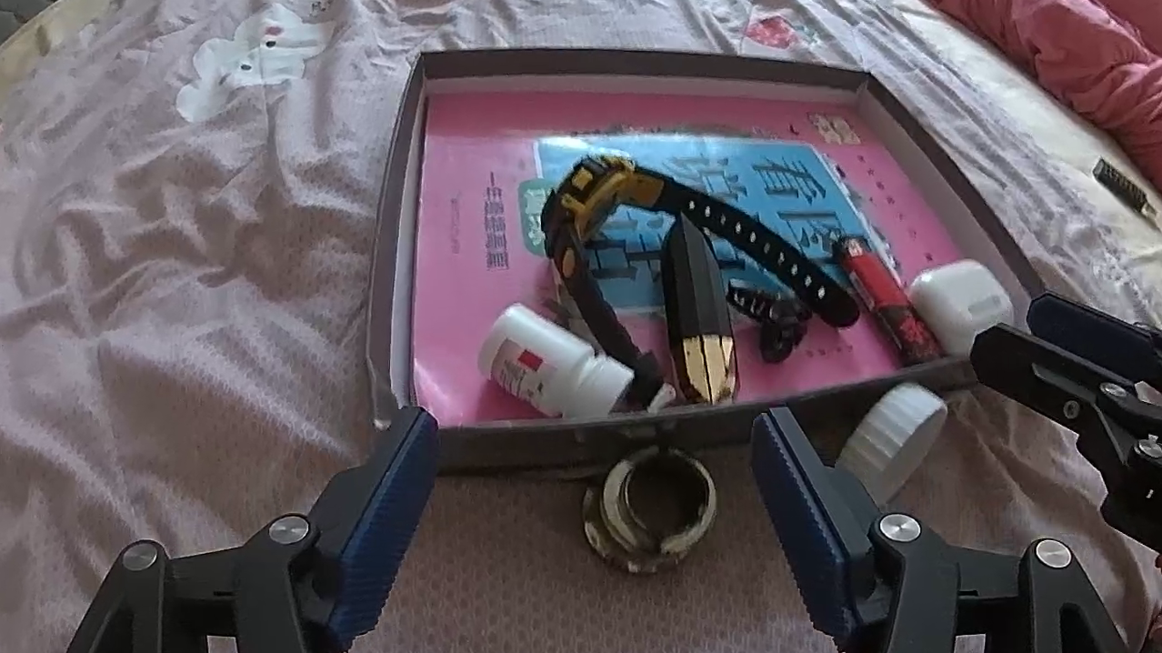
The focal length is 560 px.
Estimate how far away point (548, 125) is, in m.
0.30
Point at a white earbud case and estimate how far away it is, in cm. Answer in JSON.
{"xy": [960, 306], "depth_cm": 21.6}
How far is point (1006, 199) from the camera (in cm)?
33.7
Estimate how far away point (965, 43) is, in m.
0.59
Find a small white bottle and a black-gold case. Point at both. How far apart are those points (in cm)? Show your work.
Small white bottle: at (551, 365), depth ≈ 17.1 cm
Black-gold case: at (701, 337), depth ≈ 19.0 cm
Gap across the image ≈ 5.0 cm
Depth gap = 19.0 − 17.1 = 1.9 cm
Straight-line distance = √(gap across the image² + depth gap²) = √(5.0² + 1.9²) = 5.3 cm
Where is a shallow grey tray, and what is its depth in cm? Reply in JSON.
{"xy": [401, 210], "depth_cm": 22.1}
